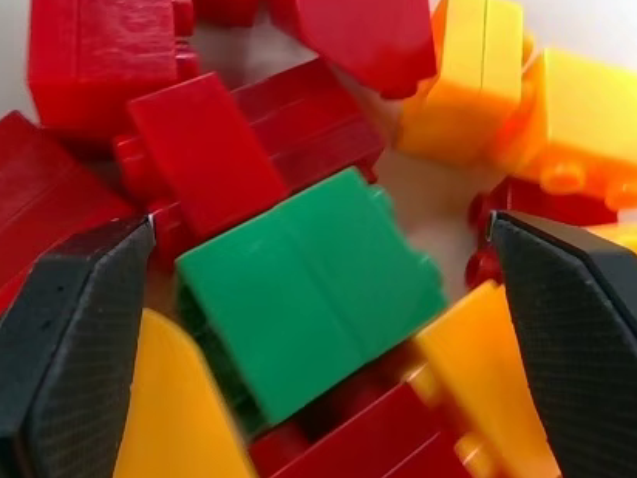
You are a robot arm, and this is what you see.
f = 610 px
Quick check: width of the green block near 306,291? I need it in centimetres. Number only.
Answer:
3.9
